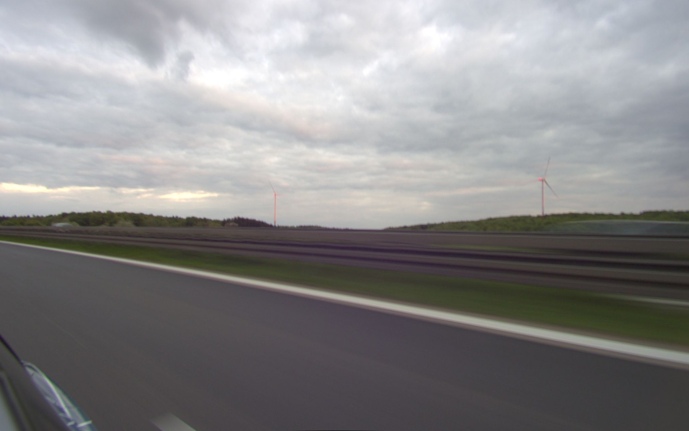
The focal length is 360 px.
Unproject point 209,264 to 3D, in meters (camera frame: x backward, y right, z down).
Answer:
(-11.32, -4.10, 1.56)

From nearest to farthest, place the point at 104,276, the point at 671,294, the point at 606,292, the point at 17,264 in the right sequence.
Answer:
the point at 671,294
the point at 606,292
the point at 104,276
the point at 17,264

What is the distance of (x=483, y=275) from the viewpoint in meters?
5.75

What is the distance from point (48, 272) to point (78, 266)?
159 cm

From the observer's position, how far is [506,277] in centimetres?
556

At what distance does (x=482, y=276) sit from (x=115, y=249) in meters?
17.5

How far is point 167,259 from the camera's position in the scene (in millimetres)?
12891

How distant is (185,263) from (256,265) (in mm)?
3140

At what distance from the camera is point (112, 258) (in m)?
15.0

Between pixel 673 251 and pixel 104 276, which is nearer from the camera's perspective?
pixel 673 251

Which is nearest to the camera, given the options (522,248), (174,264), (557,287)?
(557,287)

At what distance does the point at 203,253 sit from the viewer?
11.4 metres

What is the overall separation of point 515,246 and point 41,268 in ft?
47.1

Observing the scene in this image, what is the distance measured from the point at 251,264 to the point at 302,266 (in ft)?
6.25

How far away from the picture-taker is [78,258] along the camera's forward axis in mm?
15442

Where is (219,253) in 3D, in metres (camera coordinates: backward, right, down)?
(-10.82, -3.61, 1.15)

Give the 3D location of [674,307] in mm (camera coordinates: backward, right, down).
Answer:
(-4676, 4372, 1177)

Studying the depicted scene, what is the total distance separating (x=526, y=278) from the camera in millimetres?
5379

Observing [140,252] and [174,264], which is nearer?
[174,264]

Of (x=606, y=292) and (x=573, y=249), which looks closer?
(x=606, y=292)

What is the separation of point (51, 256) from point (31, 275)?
288 inches

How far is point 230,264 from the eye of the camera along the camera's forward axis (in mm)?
10986

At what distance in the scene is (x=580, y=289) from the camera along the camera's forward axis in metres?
4.91
